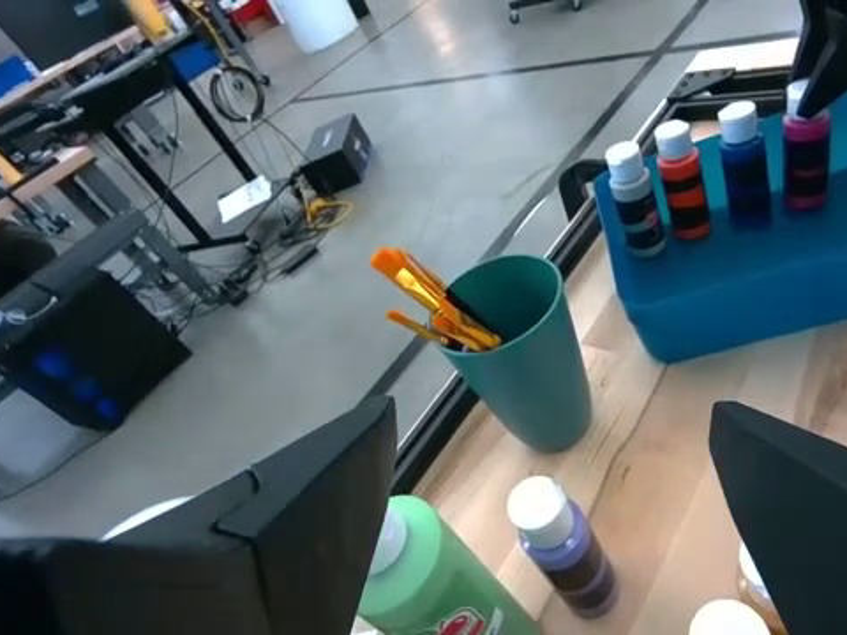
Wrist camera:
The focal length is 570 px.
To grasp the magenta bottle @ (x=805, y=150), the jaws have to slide right.
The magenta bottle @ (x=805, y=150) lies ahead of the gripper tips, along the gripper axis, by 36 centimeters.
